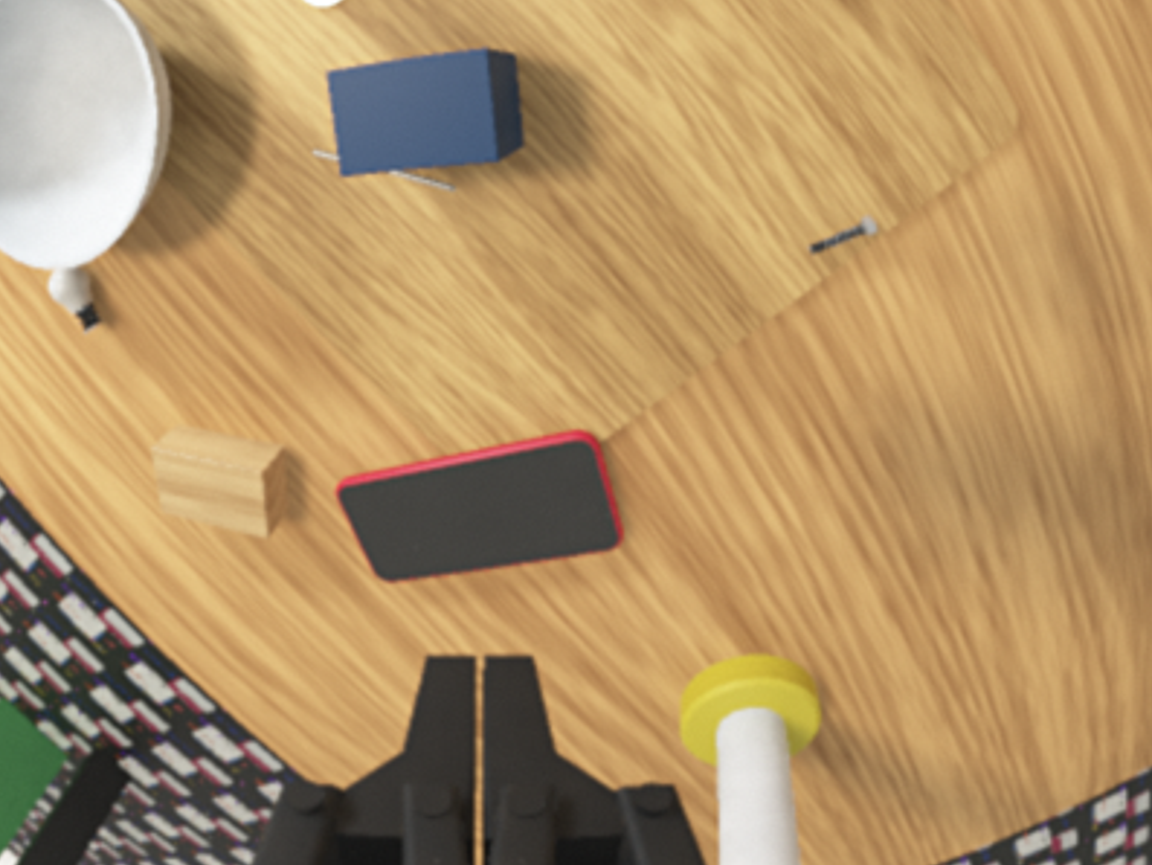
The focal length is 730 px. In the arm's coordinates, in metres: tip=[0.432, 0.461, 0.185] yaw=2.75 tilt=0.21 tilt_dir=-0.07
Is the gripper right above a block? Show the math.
Block: pixel (425, 111)
Where the gripper would land: (588, 274)
Gap right in the picture ~ -0.055 m
Gap up in the picture ~ 0.073 m
Picture right, in the arm's axes = (cos(yaw), sin(yaw)) = (cos(2.75), sin(2.75)) = (-0.924, 0.382)
Picture up, in the arm's axes = (-sin(yaw), cos(yaw)) = (-0.382, -0.924)
Move = gap right * picture right + gap up * picture up = -0.055 * (-0.924, 0.382) + 0.073 * (-0.382, -0.924) = (0.023, -0.088) m
Goal = tip + move = (0.432, 0.461) + (0.023, -0.088) = (0.455, 0.373) m
Distance to move = sqrt(0.023**2 + (-0.088)**2) = 0.091 m
Lined up (within 0.02 m)? 0.091 >= 0.02, so no
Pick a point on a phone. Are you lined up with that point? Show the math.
Phone: pixel (486, 509)
Where the gripper would land: (588, 274)
Gap right in the picture ~ -0.044 m
Gap up in the picture ~ -0.125 m
Picture right, in the arm's axes = (cos(yaw), sin(yaw)) = (cos(2.75), sin(2.75)) = (-0.924, 0.382)
Picture up, in the arm's axes = (-sin(yaw), cos(yaw)) = (-0.382, -0.924)
Move = gap right * picture right + gap up * picture up = -0.044 * (-0.924, 0.382) + (-0.125) * (-0.382, -0.924) = (0.088, 0.099) m
Goal = tip + move = (0.432, 0.461) + (0.088, 0.099) = (0.520, 0.560) m
Distance to move = sqrt(0.088**2 + 0.099**2) = 0.132 m
Lined up (within 0.02 m)? 0.132 >= 0.02, so no
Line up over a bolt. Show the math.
Bolt: pixel (845, 236)
Where the gripper would land: (588, 274)
Gap right in the picture ~ 0.111 m
Gap up in the picture ~ 0.032 m
Picture right, in the arm's axes = (cos(yaw), sin(yaw)) = (cos(2.75), sin(2.75)) = (-0.924, 0.382)
Picture up, in the arm's axes = (-sin(yaw), cos(yaw)) = (-0.382, -0.924)
Move = gap right * picture right + gap up * picture up = 0.111 * (-0.924, 0.382) + 0.032 * (-0.382, -0.924) = (-0.115, 0.013) m
Goal = tip + move = (0.432, 0.461) + (-0.115, 0.013) = (0.317, 0.474) m
Distance to move = sqrt((-0.115)**2 + 0.013**2) = 0.116 m
Lined up already (within 0.02 m)? 0.116 >= 0.02, so no
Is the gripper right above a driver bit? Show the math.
Driver bit: pixel (398, 175)
Where the gripper would land: (588, 274)
Gap right in the picture ~ -0.085 m
Gap up in the picture ~ 0.042 m
Picture right, in the arm's axes = (cos(yaw), sin(yaw)) = (cos(2.75), sin(2.75)) = (-0.924, 0.382)
Picture up, in the arm's axes = (-sin(yaw), cos(yaw)) = (-0.382, -0.924)
Move = gap right * picture right + gap up * picture up = -0.085 * (-0.924, 0.382) + 0.042 * (-0.382, -0.924) = (0.062, -0.071) m
Goal = tip + move = (0.432, 0.461) + (0.062, -0.071) = (0.494, 0.390) m
Distance to move = sqrt(0.062**2 + (-0.071)**2) = 0.094 m
Lined up (within 0.02 m)? 0.094 >= 0.02, so no
